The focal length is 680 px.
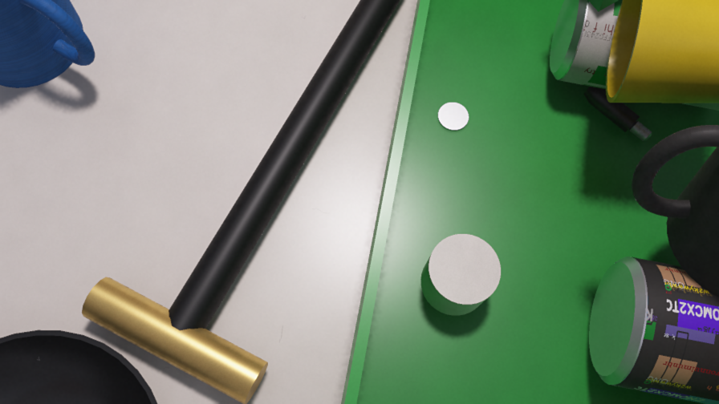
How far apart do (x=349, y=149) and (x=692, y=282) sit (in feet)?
0.74

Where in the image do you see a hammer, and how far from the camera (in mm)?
(239,232), 413 mm

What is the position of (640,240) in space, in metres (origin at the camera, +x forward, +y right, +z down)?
(0.447, 0.185, 0.025)

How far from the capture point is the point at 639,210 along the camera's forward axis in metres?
0.46

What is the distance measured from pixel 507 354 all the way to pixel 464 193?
0.353 ft

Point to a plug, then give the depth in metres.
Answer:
(617,113), 0.464 metres

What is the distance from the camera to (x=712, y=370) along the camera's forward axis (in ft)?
1.17

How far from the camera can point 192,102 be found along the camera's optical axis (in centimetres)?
46.9

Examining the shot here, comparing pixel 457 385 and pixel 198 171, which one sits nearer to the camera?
pixel 457 385

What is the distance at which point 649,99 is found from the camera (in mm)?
382

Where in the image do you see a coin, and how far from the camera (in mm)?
(452, 116), 469 mm

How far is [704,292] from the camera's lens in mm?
364

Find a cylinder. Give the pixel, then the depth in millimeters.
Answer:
(460, 274), 397 millimeters

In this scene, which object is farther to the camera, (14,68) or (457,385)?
(14,68)

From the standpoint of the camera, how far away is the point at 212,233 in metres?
0.44

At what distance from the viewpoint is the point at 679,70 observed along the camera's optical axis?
0.36 m

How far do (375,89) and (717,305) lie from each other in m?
0.25

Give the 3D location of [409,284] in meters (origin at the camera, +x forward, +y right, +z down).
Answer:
(0.430, 0.032, 0.052)

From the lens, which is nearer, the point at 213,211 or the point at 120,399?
the point at 120,399

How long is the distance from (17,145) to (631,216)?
1.353 feet

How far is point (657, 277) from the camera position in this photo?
367mm
